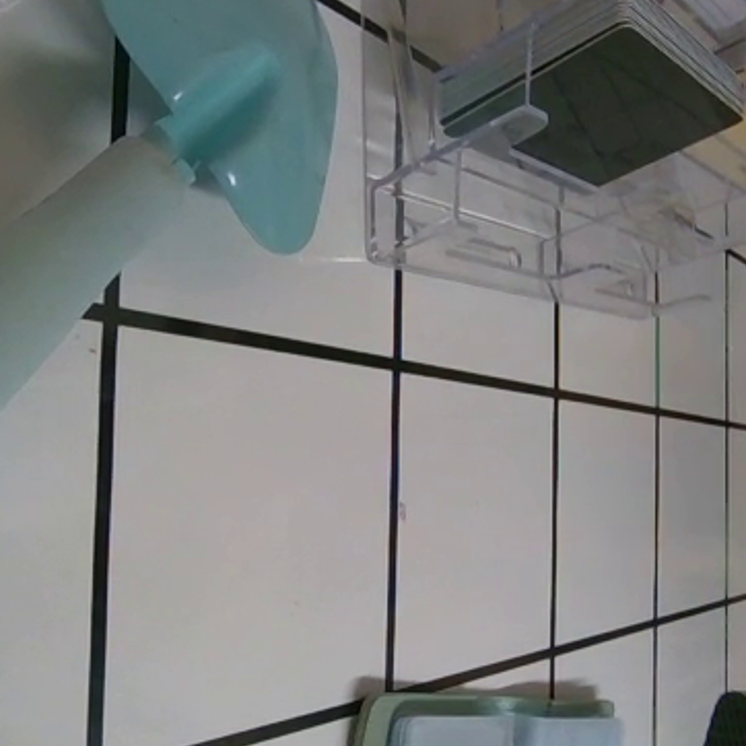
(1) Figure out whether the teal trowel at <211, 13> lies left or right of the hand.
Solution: Going by the photo, left.
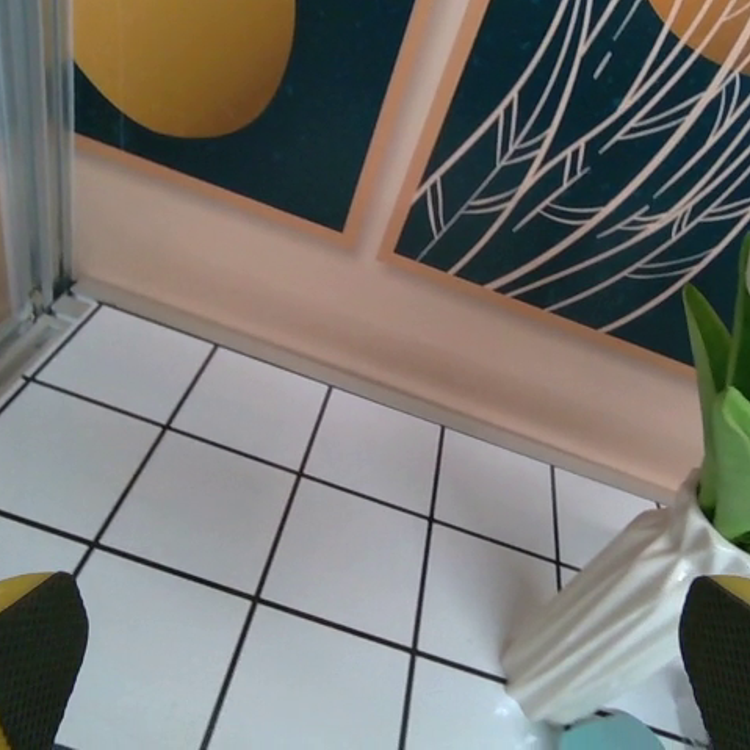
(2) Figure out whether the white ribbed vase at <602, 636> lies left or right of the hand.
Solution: Going by the photo, right.
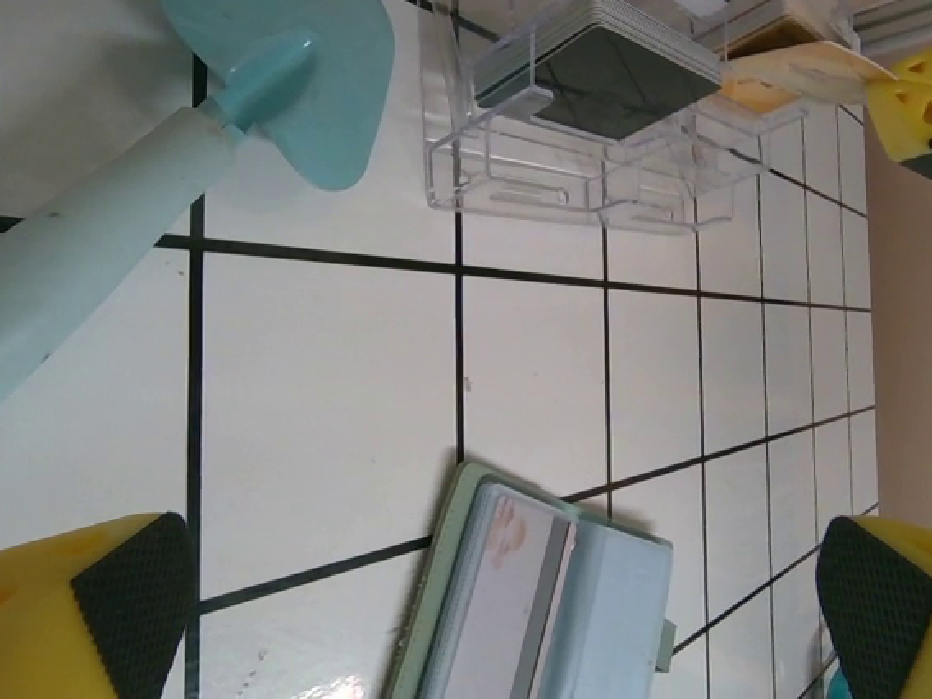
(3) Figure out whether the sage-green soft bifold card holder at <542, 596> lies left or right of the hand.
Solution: Going by the photo, right.
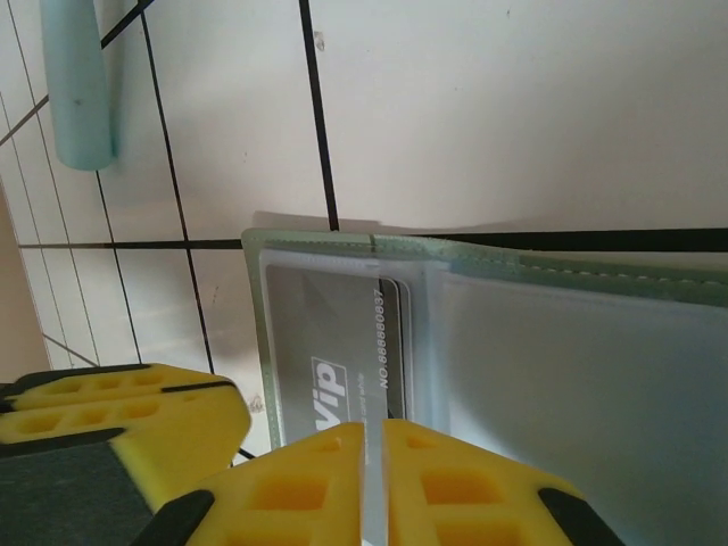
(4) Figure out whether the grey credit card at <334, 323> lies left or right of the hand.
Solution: Going by the photo, left.
